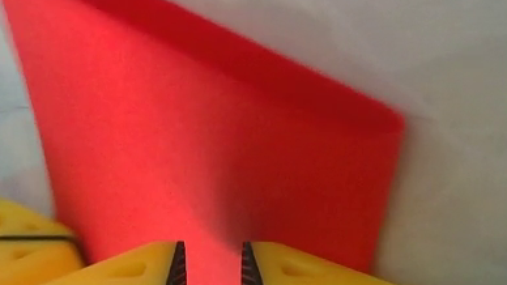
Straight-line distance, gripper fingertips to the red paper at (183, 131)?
25 mm
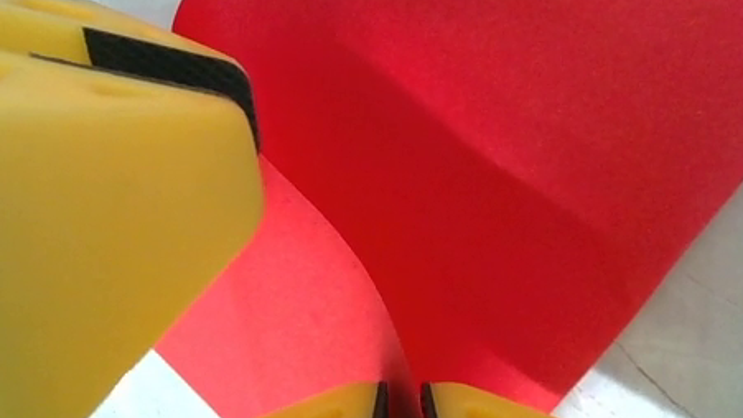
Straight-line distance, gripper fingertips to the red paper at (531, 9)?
61 mm
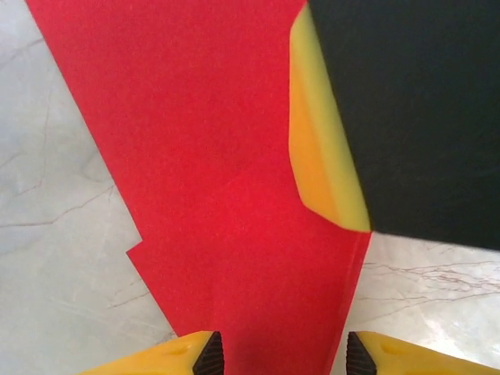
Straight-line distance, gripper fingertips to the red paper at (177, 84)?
86 mm
